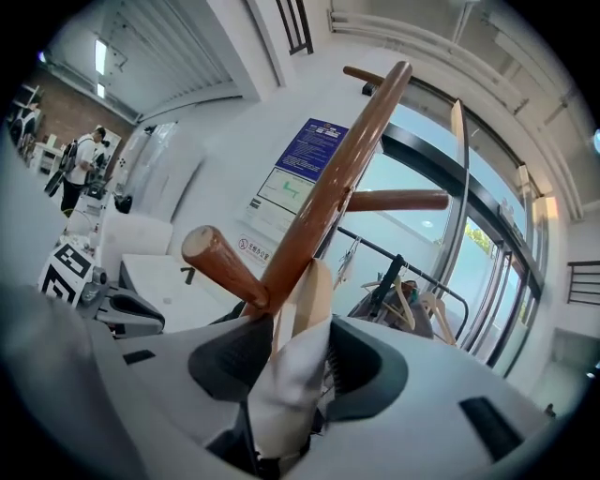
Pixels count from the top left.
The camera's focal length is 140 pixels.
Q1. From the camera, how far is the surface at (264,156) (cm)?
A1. 83.8 centimetres

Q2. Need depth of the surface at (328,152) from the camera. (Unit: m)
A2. 0.748 metres

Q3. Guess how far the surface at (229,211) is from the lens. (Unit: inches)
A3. 33.4 inches

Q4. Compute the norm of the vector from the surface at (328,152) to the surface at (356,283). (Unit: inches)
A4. 34.0 inches

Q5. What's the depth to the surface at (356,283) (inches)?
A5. 36.1 inches

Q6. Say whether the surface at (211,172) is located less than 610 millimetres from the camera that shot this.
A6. No

